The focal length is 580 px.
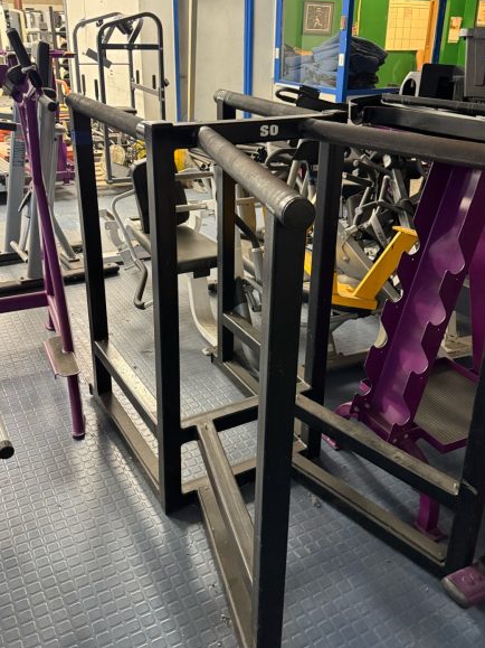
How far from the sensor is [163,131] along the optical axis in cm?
144

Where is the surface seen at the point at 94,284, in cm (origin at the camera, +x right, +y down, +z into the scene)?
(-59, -16, 233)

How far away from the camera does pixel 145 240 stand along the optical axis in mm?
2853

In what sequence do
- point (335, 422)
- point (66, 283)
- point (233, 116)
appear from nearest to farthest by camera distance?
1. point (335, 422)
2. point (233, 116)
3. point (66, 283)

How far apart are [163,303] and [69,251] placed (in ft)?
8.16

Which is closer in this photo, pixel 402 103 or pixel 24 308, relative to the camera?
pixel 402 103

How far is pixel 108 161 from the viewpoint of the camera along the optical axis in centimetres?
503

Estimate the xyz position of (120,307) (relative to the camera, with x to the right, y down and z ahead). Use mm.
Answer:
(-718, -102, 3427)

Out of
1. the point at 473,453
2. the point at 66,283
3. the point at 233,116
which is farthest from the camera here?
the point at 66,283

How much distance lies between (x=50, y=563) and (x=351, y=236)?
1.97m

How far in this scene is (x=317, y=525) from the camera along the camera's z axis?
196cm

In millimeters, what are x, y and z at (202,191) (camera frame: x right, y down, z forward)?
(-383, -1277, 5562)

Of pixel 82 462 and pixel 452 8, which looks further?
pixel 452 8

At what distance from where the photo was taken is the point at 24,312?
10.9 feet

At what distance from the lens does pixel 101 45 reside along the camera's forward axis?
4.99 metres

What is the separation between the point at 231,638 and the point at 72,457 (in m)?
0.95

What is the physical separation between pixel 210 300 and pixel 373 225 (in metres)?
1.07

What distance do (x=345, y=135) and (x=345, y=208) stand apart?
6.81 feet

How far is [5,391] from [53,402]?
0.79 ft

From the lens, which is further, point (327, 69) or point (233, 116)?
point (327, 69)

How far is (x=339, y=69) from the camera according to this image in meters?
5.96

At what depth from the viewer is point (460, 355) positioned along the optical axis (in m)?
2.81

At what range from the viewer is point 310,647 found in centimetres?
158
